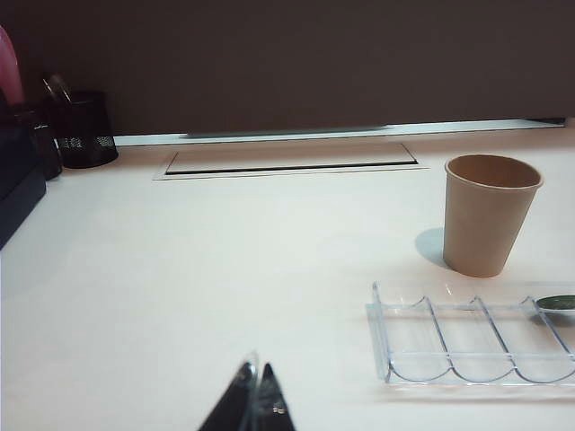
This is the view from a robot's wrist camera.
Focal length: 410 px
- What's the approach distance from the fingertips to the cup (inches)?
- 9.1 inches
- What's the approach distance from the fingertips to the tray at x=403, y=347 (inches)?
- 5.9 inches
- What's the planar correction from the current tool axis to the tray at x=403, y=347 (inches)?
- right 3.4 inches and down 5.8 inches
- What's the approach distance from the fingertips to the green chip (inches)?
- 7.1 inches
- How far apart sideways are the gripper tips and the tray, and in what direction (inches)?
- right 3.4 inches
